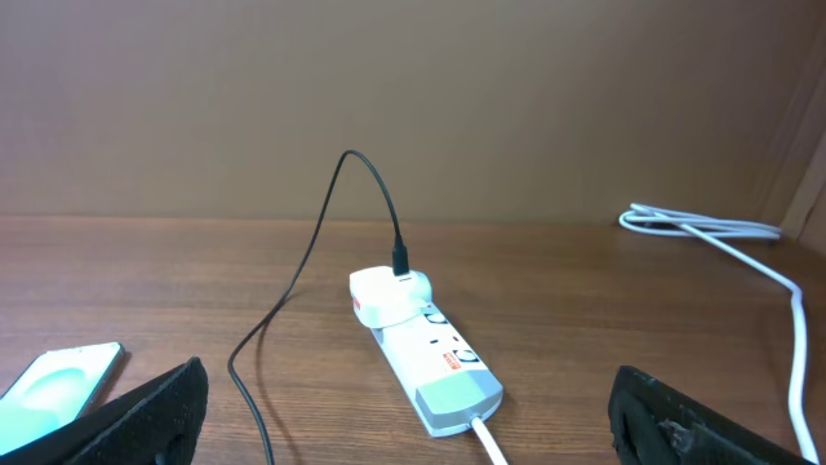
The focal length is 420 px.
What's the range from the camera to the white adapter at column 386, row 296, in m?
0.362 meters

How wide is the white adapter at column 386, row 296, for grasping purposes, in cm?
6.3 centimeters

